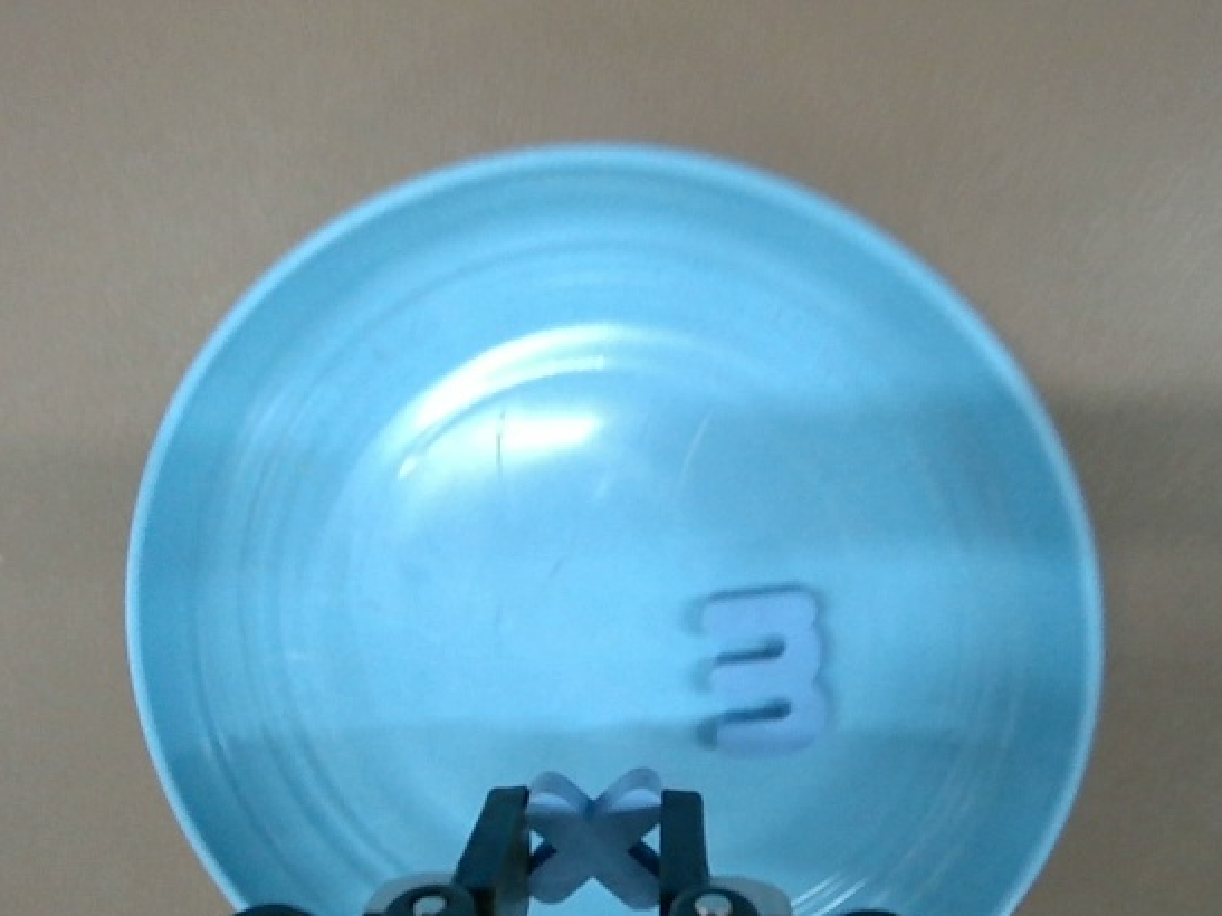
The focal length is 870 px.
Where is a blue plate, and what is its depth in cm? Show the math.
Location: (597, 463)
Edge pixels: (134, 524), (1092, 561)
Size in pixels = √((1092 - 134)² + (561 - 524)²) = 959 px
Physical size ≈ 19.1 cm
Depth = focal length × physical size / size in pixels = 870 × 19.1 / 959 = 17.3 cm
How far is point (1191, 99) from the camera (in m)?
0.170
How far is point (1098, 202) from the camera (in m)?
0.175
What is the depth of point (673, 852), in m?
0.137
